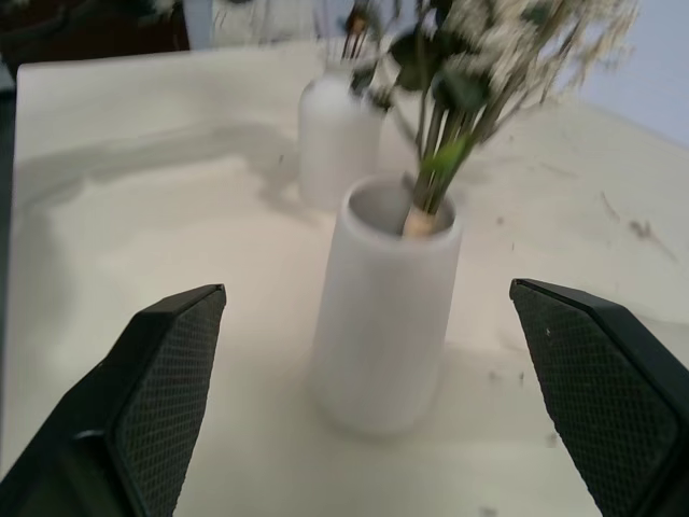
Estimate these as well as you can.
<question>Note to self: check how much farther pixel (420, 178) is from the camera than pixel (169, 447). I need it in millimetres. Leave out the unit.</question>
<answer>115</answer>
<question>How far is pixel (169, 447) located from pixel (420, 178), in millimetres? Leave out the unit.</question>
<answer>147</answer>
<question>How far is pixel (677, 476) from where the picture was taken, in millimetres? Leave out the unit.</question>
<answer>56</answer>
<question>What is the distance between the camera and pixel (638, 463), in millimetres? Leave out the unit.</question>
<answer>61</answer>
<question>distance camera pixel (558, 429)
I need it in millimetres. Leave out the unit.</question>
<answer>81</answer>
<question>Say the depth of pixel (629, 435). I need it in millimetres. Leave out the unit.</question>
<answer>63</answer>
